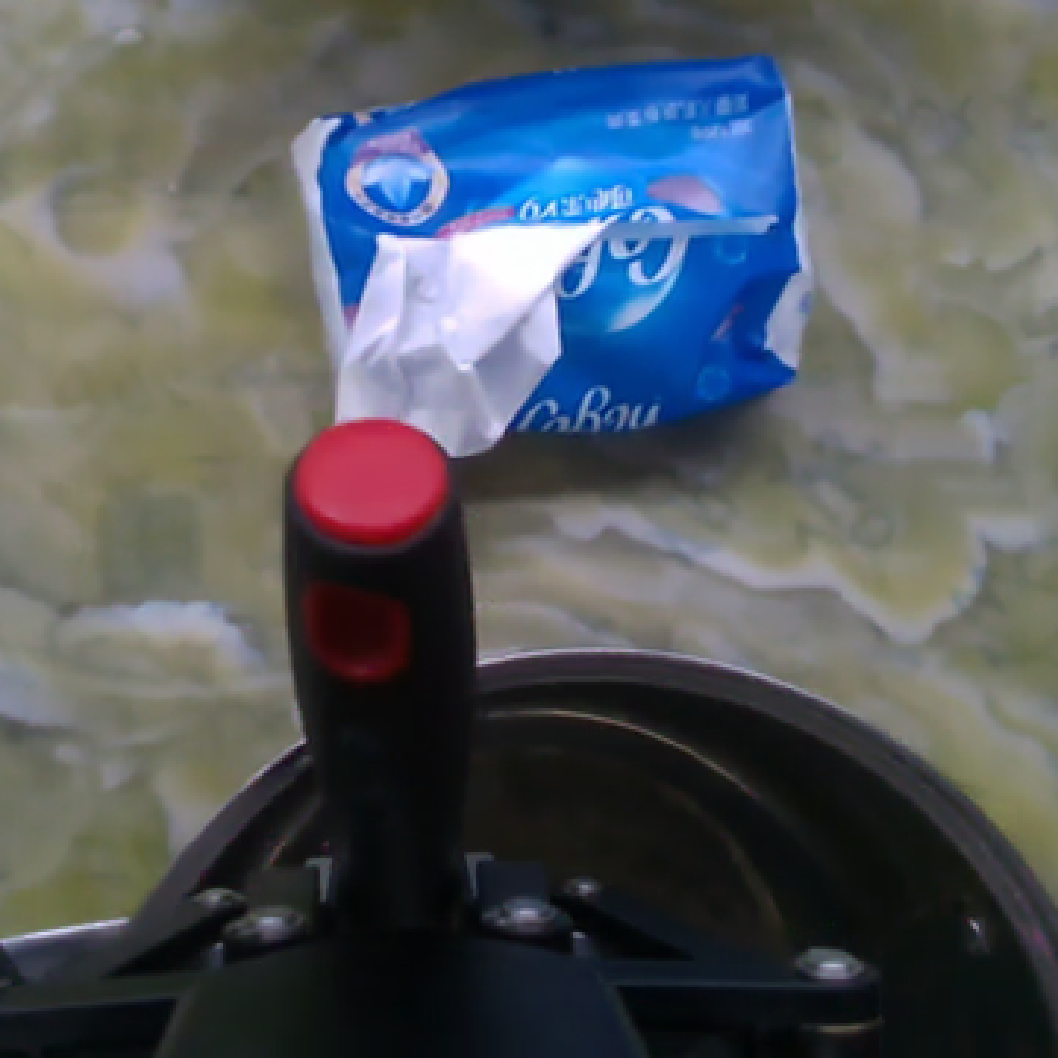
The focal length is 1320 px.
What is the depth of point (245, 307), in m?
0.420
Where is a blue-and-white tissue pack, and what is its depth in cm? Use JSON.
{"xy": [565, 283], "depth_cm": 38.0}
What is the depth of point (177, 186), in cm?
41.9
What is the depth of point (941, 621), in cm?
43.1
